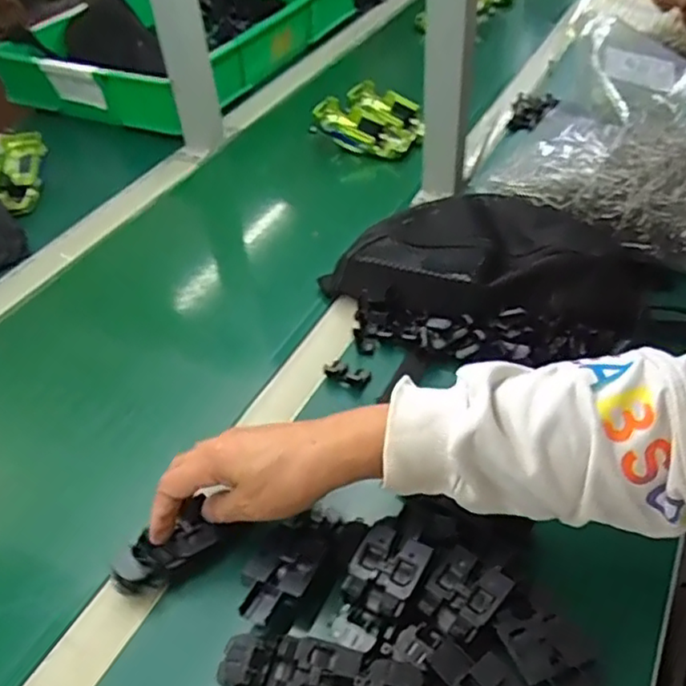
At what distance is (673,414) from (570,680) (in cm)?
16.1

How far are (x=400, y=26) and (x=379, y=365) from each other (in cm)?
97.5

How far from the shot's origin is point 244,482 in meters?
0.382

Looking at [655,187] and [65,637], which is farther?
[655,187]

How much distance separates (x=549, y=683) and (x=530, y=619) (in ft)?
0.120

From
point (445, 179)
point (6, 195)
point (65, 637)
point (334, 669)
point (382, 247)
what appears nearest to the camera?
point (334, 669)

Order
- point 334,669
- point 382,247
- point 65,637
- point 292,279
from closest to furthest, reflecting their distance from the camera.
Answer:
point 334,669
point 65,637
point 382,247
point 292,279

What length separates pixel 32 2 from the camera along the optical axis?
7.855ft

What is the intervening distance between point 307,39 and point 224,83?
25.6 cm

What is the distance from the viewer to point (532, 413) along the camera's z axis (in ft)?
1.152

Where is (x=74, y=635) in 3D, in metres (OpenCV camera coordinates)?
(-0.173, 0.189, 0.399)

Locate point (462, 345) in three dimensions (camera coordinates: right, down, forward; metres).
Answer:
(0.105, 0.004, 0.568)

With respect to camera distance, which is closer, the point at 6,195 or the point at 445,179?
the point at 445,179

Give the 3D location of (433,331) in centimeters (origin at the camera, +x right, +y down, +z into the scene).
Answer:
(8.1, -0.9, 57.0)

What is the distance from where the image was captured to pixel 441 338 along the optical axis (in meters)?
0.563

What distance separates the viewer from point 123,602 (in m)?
0.415

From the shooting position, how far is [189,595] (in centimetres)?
43.4

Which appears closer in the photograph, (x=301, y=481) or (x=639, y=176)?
(x=301, y=481)

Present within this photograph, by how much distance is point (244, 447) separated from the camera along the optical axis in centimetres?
38.9

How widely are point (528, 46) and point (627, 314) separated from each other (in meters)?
1.573

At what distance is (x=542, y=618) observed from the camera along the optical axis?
36.8 cm

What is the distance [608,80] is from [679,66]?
0.305 feet

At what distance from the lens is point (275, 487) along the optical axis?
0.375 meters
